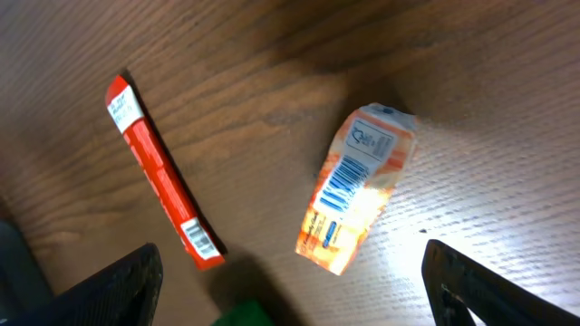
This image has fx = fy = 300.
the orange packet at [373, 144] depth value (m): 0.113
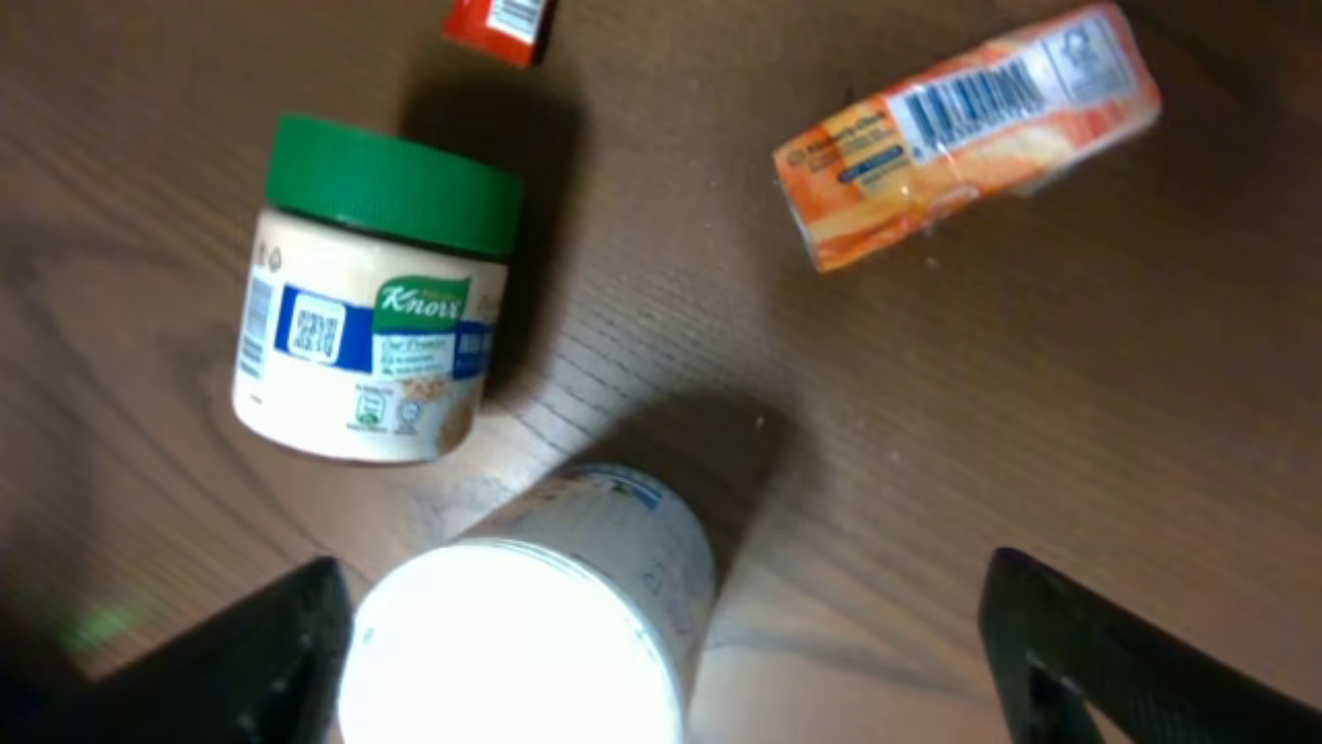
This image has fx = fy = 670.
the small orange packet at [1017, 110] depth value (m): 0.139
